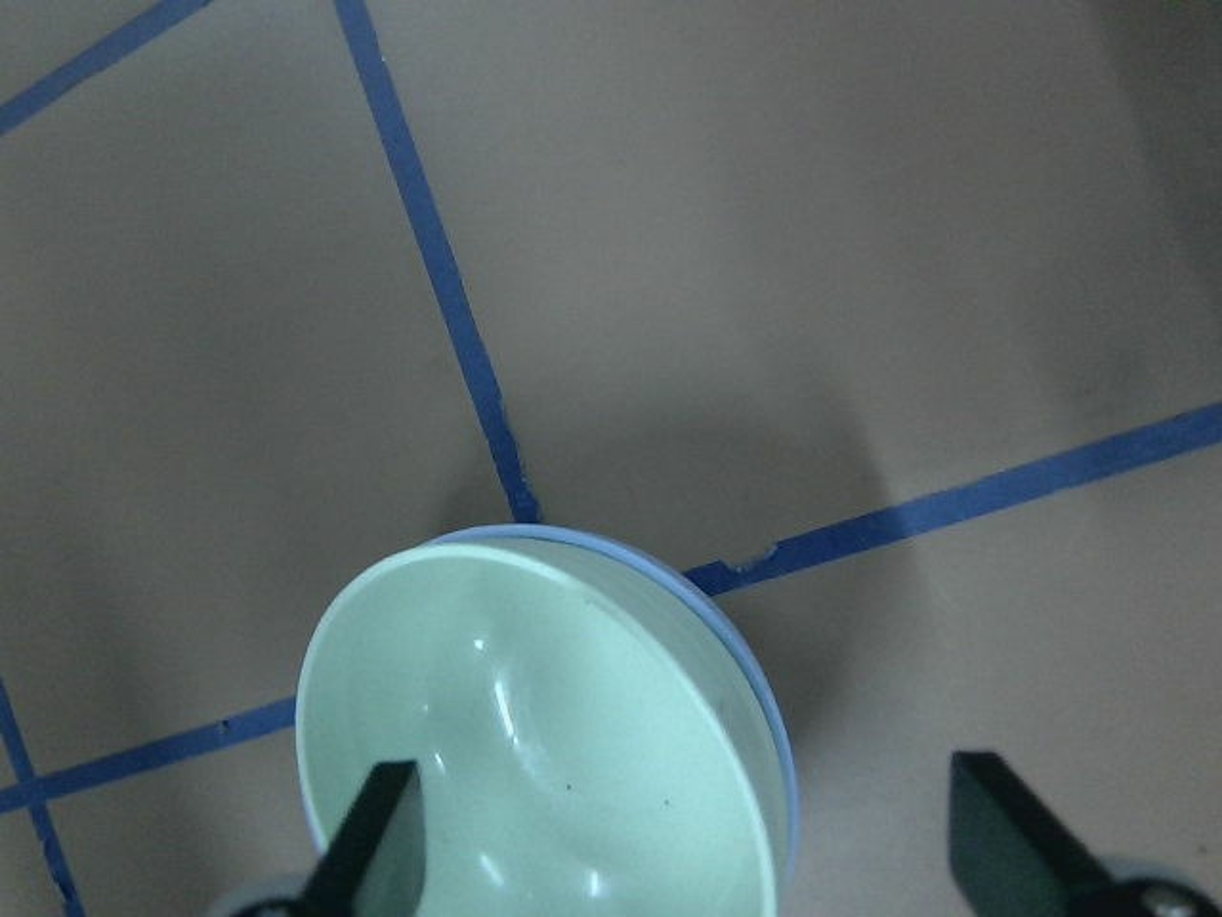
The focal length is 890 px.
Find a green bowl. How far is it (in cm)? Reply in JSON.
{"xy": [547, 746], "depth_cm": 27.4}
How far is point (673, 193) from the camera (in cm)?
25.9
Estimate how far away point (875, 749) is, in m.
0.259
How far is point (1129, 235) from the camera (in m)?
0.229
